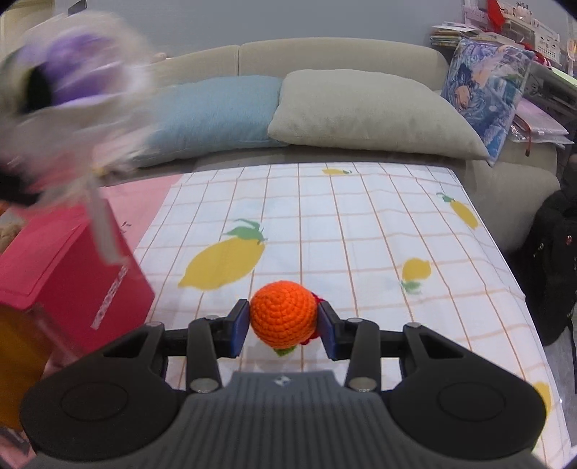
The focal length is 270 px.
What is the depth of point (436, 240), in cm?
29.0
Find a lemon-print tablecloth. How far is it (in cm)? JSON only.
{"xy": [361, 234], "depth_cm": 30.9}
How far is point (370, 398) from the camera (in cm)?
4.9
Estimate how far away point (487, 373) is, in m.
0.051
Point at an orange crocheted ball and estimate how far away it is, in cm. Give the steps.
Location: (283, 312)
Endpoints: (255, 334), (317, 295)
Size in pixels = sqrt((317 - 255)^2 + (334 - 295)^2) = 73 px
Actual size: about 3.9 cm
Distance = focal length * actual size / size in pixels = 270 * 3.9 / 73 = 14.4 cm
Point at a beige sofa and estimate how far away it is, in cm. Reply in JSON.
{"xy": [339, 57], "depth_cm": 93.4}
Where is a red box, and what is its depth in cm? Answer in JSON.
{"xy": [83, 285], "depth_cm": 15.4}
